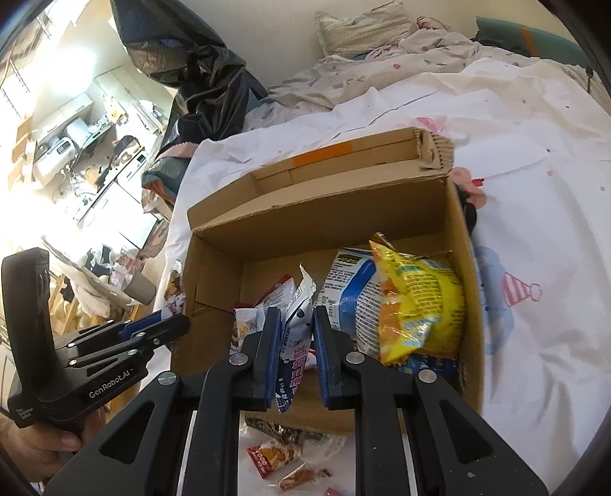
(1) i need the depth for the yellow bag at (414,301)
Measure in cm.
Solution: Estimated at 13.7 centimetres.
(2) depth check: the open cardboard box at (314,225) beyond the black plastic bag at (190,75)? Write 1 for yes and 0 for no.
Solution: 0
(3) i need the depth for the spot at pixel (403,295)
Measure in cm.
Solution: Approximately 15.1 centimetres.
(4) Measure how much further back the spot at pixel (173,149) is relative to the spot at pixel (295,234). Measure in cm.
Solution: About 24.6 centimetres.
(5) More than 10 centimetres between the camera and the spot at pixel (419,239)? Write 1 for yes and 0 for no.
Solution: 1
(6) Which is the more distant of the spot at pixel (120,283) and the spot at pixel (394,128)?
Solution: It would be the spot at pixel (120,283).
